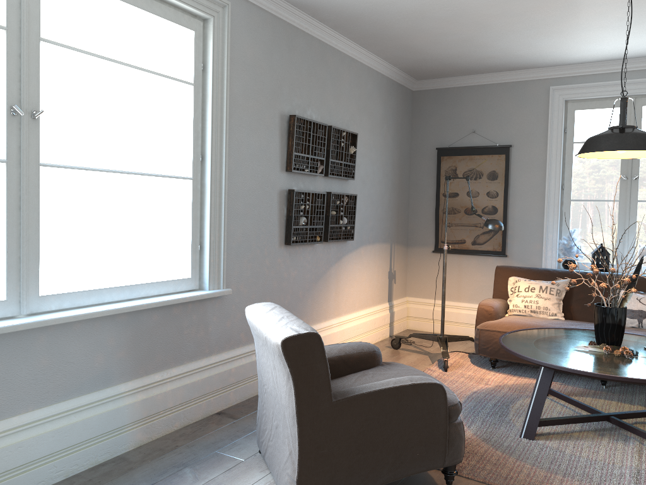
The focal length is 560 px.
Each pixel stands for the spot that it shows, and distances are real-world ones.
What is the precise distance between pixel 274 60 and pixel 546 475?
10.0 ft

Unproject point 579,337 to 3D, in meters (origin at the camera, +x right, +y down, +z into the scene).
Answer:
(1.71, 0.66, 3.74)

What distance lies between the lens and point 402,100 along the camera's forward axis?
597cm

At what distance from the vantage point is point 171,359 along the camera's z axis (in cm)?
323

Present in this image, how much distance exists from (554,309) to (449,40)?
2419mm

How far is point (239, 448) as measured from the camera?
3.00 meters

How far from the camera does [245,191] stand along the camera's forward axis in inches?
147

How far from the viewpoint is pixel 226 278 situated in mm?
3618

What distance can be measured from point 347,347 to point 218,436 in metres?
0.89

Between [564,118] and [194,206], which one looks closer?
[194,206]

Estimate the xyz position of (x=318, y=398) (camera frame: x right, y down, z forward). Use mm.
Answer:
(-19, 649, 2272)

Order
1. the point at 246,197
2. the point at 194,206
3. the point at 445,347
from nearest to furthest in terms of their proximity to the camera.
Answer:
the point at 194,206 → the point at 246,197 → the point at 445,347

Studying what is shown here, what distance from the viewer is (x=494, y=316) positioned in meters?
4.69

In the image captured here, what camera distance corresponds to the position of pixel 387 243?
5786 mm

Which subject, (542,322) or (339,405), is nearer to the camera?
(339,405)

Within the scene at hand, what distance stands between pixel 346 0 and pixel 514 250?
3108mm

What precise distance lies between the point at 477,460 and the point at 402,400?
0.83 metres

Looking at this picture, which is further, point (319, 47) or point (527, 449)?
point (319, 47)

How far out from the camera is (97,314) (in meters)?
2.70

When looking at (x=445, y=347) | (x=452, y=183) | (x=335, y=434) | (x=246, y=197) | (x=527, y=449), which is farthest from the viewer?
(x=452, y=183)

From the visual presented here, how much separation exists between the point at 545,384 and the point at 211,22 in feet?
9.53

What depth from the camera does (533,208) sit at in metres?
5.59

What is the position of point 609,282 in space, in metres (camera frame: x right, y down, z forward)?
(2.42, 0.37, 4.72)
